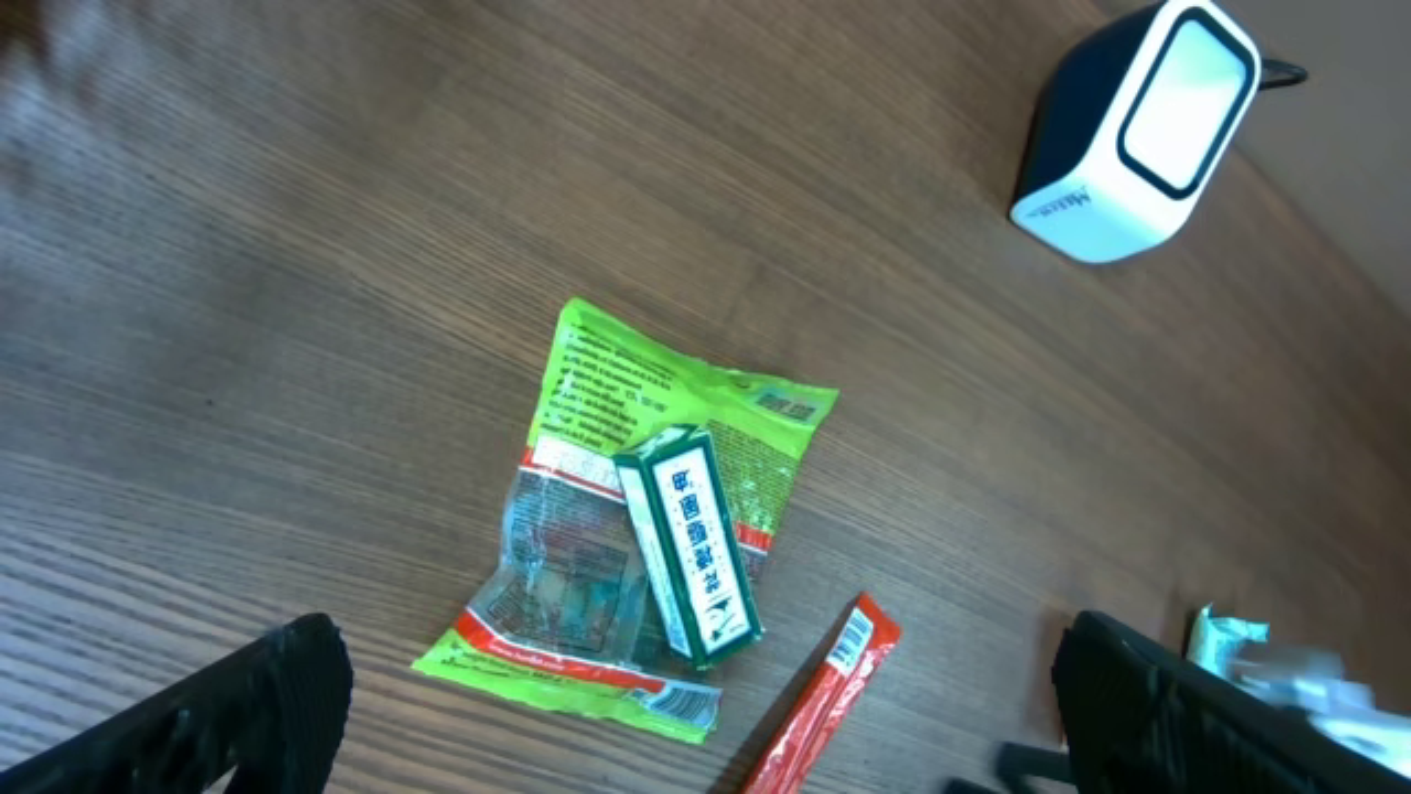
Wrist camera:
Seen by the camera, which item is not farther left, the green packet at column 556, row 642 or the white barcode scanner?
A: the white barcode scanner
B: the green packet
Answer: A: the white barcode scanner
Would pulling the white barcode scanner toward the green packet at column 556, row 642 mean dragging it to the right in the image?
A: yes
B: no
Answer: B: no
